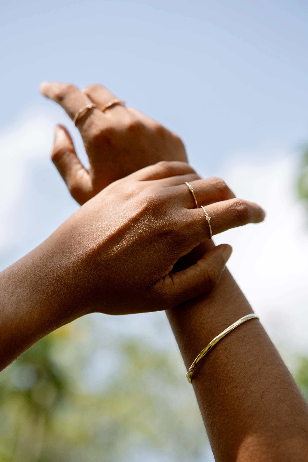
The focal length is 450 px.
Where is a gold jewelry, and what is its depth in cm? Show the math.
Position in the image: (215, 341)
Edge pixels: (186, 376), (247, 315)
Apparent span = √((247 - 186)² + (376 - 315)²) = 86 px
True span ≈ 5.2 cm
Distance from the camera = focal length × true span / apparent span = 450 × 5.2 / 86 = 27.2 cm
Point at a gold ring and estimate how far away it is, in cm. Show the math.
Position in the image: (208, 220)
Edge pixels: (202, 205), (211, 238)
Apparent span = √((211 - 202)² + (238 - 205)²) = 34 px
True span ≈ 2.1 cm
Distance from the camera = focal length × true span / apparent span = 450 × 2.1 / 34 = 27.8 cm
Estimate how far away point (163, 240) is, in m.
0.277
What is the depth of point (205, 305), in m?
0.295
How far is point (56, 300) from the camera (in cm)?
25.5
